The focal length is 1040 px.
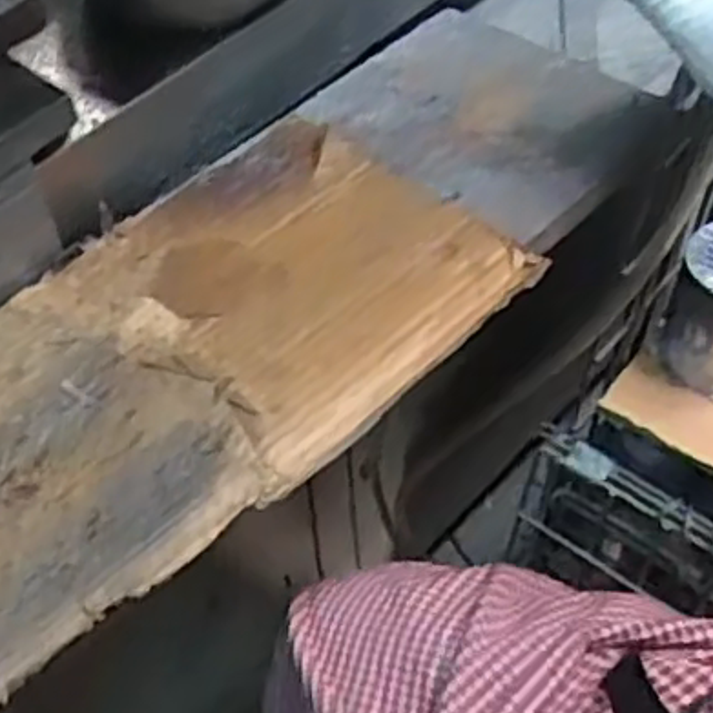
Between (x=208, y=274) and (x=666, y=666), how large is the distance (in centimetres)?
31.9

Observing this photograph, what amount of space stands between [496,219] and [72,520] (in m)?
0.295

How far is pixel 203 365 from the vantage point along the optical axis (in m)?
0.550

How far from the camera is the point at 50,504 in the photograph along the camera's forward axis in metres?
0.500

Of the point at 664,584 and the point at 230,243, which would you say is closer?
the point at 230,243

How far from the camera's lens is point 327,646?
66.3 centimetres

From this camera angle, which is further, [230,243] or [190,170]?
[190,170]

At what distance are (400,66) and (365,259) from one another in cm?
17.8

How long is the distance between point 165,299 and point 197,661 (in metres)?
0.525

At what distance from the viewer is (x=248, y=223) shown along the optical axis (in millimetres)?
613

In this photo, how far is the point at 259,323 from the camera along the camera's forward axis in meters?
0.564

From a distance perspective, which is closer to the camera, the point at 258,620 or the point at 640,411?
the point at 640,411

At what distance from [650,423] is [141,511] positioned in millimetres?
458

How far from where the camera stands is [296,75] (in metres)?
0.726

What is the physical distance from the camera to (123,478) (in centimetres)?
50.6

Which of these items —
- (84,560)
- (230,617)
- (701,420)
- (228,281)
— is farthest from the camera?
(230,617)

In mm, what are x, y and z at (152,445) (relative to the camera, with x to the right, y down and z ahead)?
(-104, 45, 519)

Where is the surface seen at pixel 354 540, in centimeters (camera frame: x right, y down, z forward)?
(-0.3, 19.5, 110.1)

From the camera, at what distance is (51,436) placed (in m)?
0.529

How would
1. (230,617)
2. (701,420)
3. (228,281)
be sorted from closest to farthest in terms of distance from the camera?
(228,281), (701,420), (230,617)

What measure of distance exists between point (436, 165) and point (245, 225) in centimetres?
12.5

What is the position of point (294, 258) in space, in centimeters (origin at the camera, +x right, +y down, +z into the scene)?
(-3.6, -5.7, 59.6)

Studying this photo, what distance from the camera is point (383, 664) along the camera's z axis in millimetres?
636
